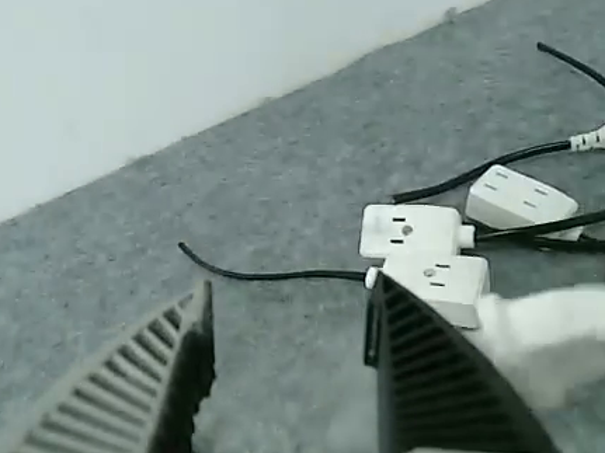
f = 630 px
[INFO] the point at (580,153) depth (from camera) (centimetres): 37.2
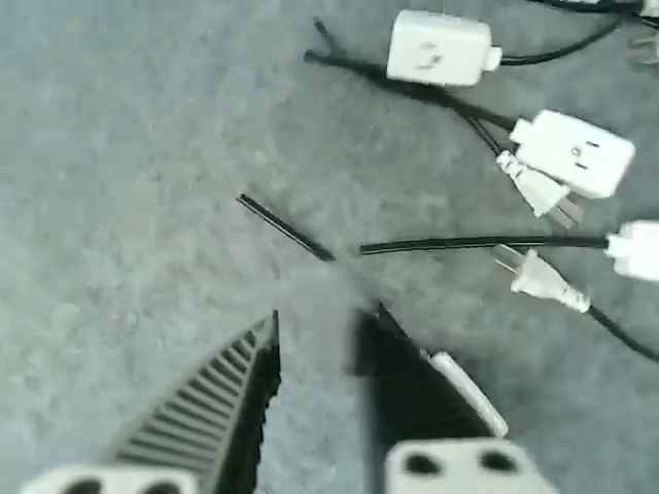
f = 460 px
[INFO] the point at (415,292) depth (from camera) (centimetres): 25.8
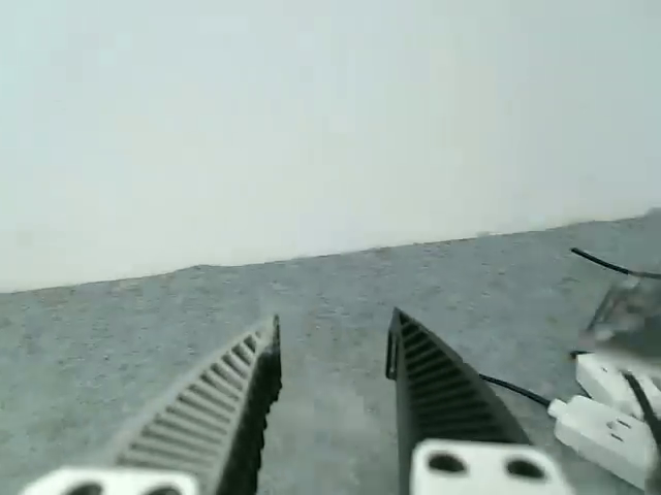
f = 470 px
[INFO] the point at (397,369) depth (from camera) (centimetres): 11.4
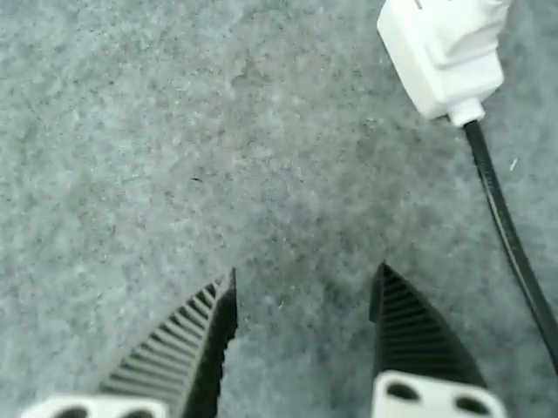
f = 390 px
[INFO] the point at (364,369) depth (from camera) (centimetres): 13.6
